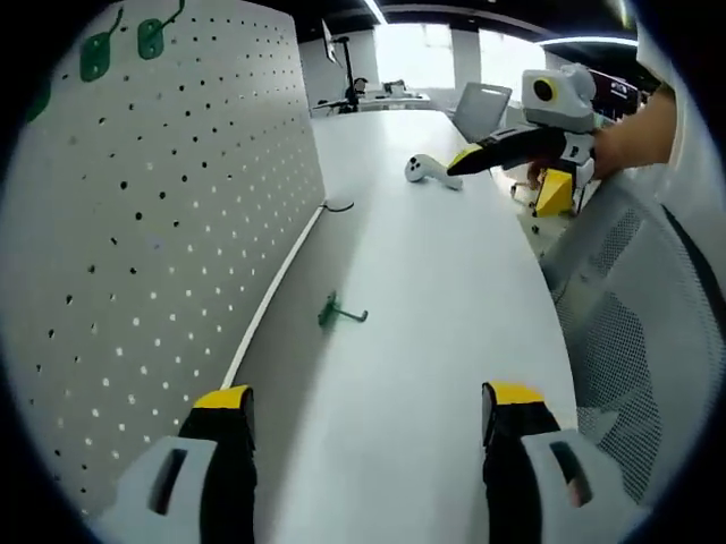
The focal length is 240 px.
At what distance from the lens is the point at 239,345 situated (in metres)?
0.227

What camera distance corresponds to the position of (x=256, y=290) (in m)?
0.258

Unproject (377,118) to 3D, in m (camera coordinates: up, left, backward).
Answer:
(0.955, -0.064, -1.217)

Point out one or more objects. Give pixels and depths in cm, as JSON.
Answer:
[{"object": "loose green hook", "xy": [331, 312], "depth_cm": 25.8}, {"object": "pegboard", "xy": [170, 227], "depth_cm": 13.4}, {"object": "white controller", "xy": [429, 171], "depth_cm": 44.6}, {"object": "white table", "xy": [431, 330], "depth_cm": 23.2}]

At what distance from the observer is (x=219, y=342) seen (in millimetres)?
195

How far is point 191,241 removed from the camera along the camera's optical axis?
0.158 metres

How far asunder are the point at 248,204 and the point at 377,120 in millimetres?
1225

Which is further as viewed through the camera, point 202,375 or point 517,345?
point 517,345

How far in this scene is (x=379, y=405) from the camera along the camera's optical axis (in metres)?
0.185

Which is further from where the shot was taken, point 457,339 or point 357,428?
point 457,339

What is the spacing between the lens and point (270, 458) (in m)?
0.152

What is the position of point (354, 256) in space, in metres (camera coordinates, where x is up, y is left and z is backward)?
(0.028, 0.016, -0.324)

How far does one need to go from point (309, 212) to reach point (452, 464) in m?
0.385

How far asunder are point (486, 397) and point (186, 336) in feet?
0.706

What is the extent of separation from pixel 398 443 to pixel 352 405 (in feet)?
0.175

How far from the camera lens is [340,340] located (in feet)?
0.773

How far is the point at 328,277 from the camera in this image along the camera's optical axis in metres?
0.302

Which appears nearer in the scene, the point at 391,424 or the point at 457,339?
the point at 391,424
